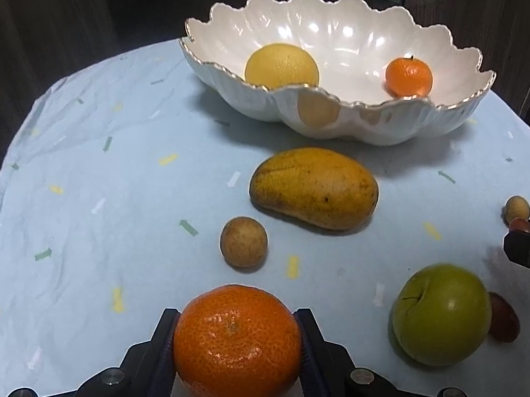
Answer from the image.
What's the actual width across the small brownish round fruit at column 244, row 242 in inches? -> 0.9
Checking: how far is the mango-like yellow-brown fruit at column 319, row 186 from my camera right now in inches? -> 6.5
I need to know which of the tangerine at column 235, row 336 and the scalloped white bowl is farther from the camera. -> scalloped white bowl
